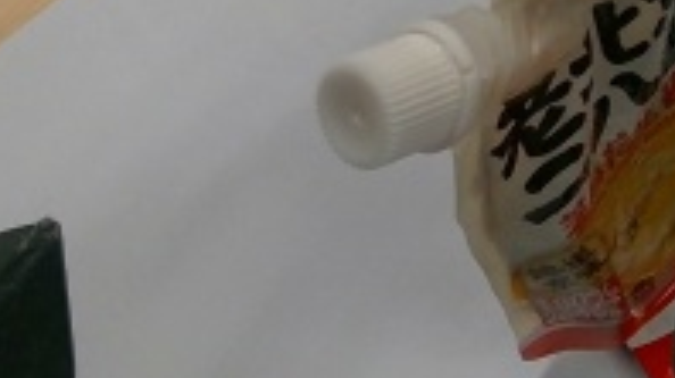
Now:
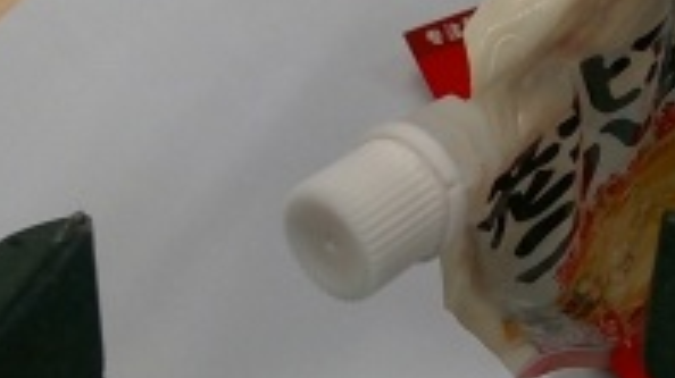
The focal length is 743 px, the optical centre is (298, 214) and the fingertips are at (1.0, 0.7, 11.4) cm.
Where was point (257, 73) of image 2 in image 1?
[296, 65]
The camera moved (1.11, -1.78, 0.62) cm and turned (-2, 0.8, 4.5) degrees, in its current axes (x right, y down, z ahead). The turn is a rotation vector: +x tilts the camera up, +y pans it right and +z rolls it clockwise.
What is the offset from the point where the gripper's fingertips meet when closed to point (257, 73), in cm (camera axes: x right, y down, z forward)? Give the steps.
Match in image 1: (296, 65)
Lens distortion: small
Without the rotation = (296, 65) rotated by (2, -0.8, -4.5) degrees = (273, 39)
Shift in y = 39 - 73 = -34 px
Pixels from centre = 39 - 214 = -175 px
Depth = (focal length * move down - pixels from centre * move ahead) / shift = (743 * (-1.78) - (-175) * 0.62) / (-34) = (-1322.54 - (-108.5)) / (-34) = -1214.04 / (-34) = 35.7 cm
Right of the camera = (x - centre x) * depth / focal length = (257 - 298) * 35.7 / 743 = -2.0 cm
Down from the camera = (y - centre y) * depth / focal length = (73 - 214) * 35.7 / 743 = -6.8 cm
From the fingertips = (right, down, depth) - fingertips = (-2.0, -6.8, 35.7) - (1.0, 0.7, 11.4) = (-3.0, -7.5, 24.3) cm
Between the fingers? no
